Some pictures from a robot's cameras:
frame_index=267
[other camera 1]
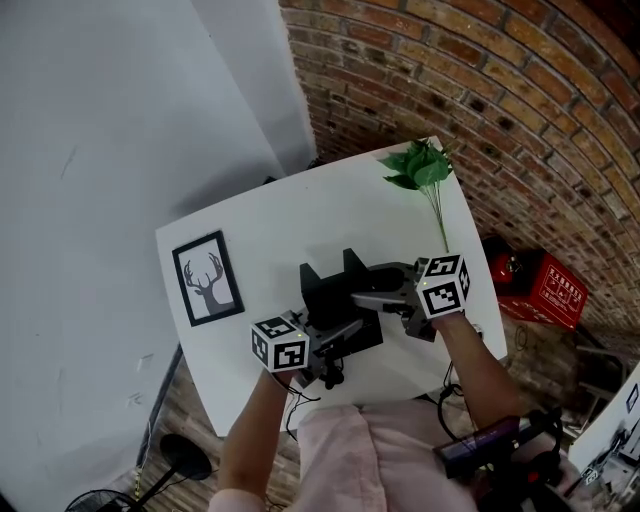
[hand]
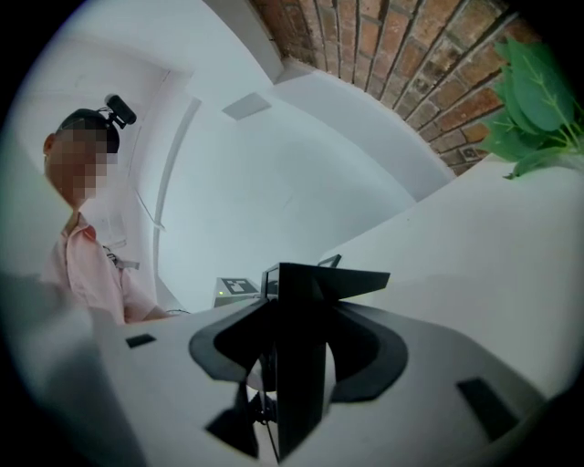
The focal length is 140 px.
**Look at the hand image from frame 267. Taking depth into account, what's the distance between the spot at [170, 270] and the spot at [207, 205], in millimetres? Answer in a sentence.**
distance from the spot at [170, 270] to the spot at [207, 205] is roughly 1157 millimetres

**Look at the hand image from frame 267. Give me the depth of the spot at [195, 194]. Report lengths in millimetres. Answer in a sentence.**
The spot at [195, 194] lies at roughly 872 millimetres from the camera.

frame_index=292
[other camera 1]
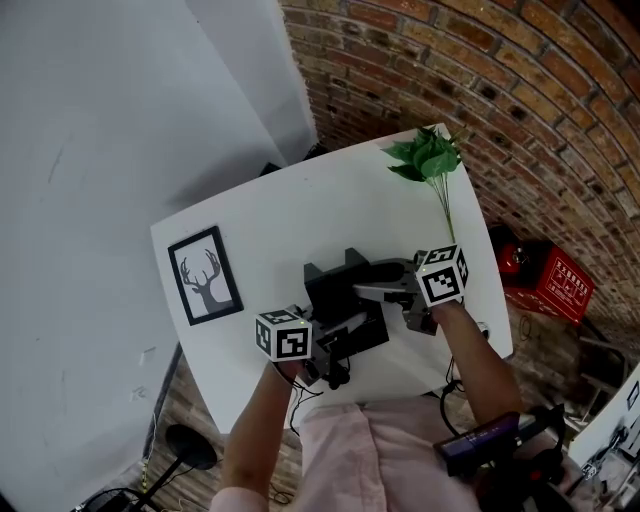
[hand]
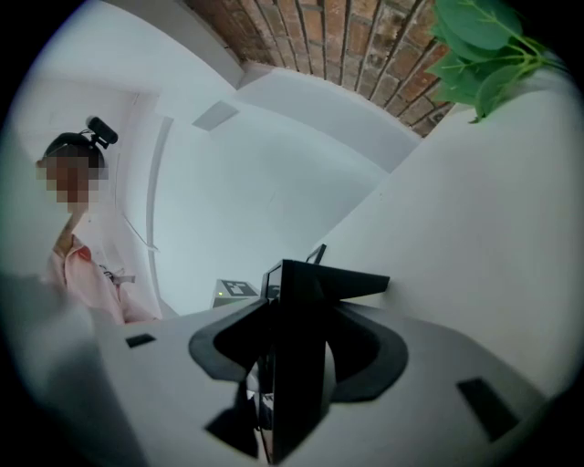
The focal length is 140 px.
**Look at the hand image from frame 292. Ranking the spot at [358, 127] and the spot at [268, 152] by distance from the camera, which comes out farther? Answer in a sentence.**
Of the spot at [358, 127] and the spot at [268, 152], the one with the larger depth is the spot at [268, 152].

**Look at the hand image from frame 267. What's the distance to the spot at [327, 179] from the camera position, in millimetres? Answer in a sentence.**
The distance from the camera to the spot at [327, 179] is 634 millimetres.

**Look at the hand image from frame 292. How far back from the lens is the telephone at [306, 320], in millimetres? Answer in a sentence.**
The scene depth at the telephone at [306, 320] is 88 millimetres.

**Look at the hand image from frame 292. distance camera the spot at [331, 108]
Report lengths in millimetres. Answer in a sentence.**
The spot at [331, 108] sits 408 millimetres from the camera.

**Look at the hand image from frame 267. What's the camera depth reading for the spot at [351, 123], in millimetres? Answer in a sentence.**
By my estimate, the spot at [351, 123] is 422 millimetres from the camera.

